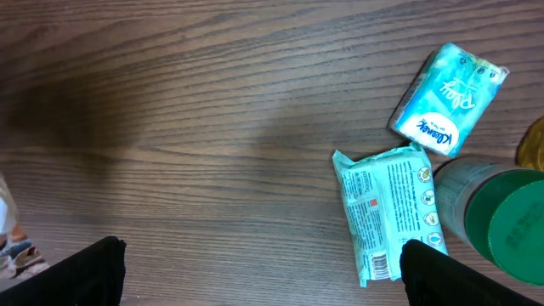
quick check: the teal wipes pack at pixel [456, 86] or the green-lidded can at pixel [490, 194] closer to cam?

The green-lidded can.

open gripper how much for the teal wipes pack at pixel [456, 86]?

0.053 metres.

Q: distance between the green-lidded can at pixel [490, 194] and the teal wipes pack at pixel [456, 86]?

0.083 metres.

